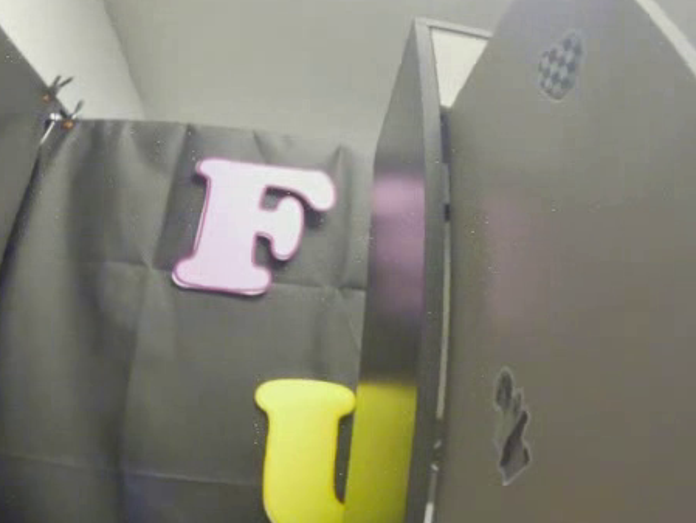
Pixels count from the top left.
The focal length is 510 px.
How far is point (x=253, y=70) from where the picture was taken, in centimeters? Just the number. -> 247.3
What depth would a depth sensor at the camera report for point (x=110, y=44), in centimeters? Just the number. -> 211.2
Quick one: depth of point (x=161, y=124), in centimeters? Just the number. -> 110.4
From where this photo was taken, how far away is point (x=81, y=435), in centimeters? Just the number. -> 67.1
